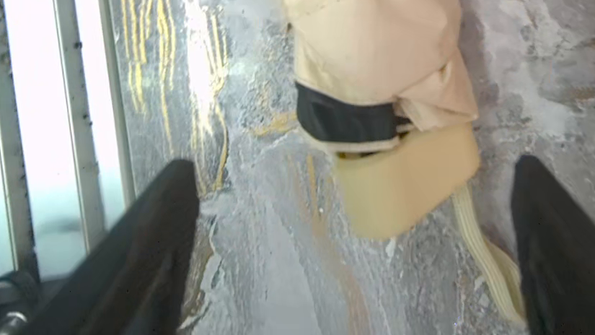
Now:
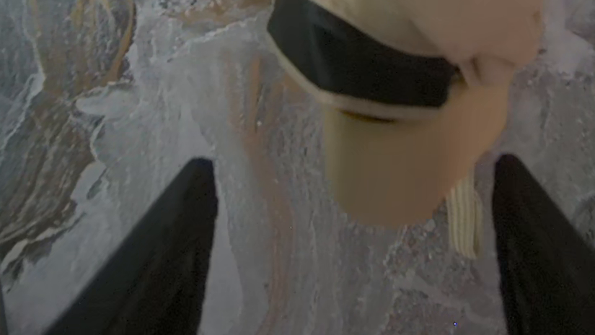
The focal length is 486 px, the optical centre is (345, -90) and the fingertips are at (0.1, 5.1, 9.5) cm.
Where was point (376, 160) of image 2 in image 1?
[364, 185]
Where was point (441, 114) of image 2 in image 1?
[400, 148]
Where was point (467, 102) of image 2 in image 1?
[424, 142]
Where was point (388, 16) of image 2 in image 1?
[340, 83]
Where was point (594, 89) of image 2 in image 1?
[589, 147]
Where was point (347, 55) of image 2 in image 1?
[333, 116]
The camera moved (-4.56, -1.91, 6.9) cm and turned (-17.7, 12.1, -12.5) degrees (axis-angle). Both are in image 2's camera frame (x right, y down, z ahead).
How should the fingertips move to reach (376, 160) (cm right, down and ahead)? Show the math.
In image 1: (364, 185)
Lens distortion: small
Corrected for the turn = (364, 185) rotated by (17.7, -12.1, 12.5) degrees = (225, 3)
Disparity in y = 3 − 160 = -157 px
Pixels from centre = 3 − (-90) = 93 px
Depth = (focal length × move down − pixels from centre × move ahead) / disparity = (486 × (-1.91) − 93 × 6.9) / (-157) = (-928.26 − 641.7) / (-157) = -1569.96 / (-157) = 10.0 cm
Right of the camera ≈ 0.6 cm
Down from the camera ≈ 4.8 cm
Offset = (right, down, depth) − fingertips = (0.6, 4.8, 10.0) − (0.1, 5.1, 9.5) = (0.5, -0.3, 0.5) cm
Between the fingers? maybe
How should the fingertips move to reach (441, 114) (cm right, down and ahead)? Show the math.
In image 1: (400, 148)
Lens distortion: small
Corrected for the turn = (400, 148) rotated by (17.7, -12.1, 12.5) degrees = (264, -22)
Disparity in x = 264 − 441 = -177 px
Pixels from centre = 264 − 345 = -81 px
Depth = (focal length × move right − pixels from centre × move ahead) / disparity = (486 × (-4.56) − (-81) × 6.9) / (-177) = (-2216.16 − (-558.9)) / (-177) = -1657.26 / (-177) = 9.4 cm
Right of the camera ≈ 1.8 cm
Down from the camera ≈ 3.7 cm
Offset = (right, down, depth) − fingertips = (1.8, 3.7, 9.4) − (0.1, 5.1, 9.5) = (1.7, -1.4, -0.1) cm
Between the fingers? maybe
